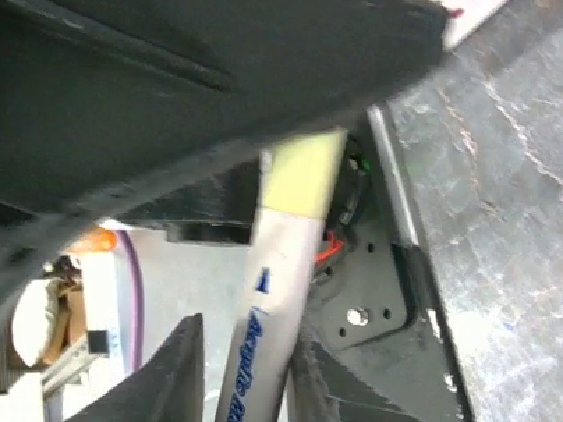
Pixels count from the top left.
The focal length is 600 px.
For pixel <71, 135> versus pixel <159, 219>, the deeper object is pixel <159, 219>.
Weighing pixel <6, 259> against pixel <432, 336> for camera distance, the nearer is pixel <6, 259>.
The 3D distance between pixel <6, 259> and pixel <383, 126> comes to 0.30 m.
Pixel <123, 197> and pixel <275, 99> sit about 0.03 m from each other.
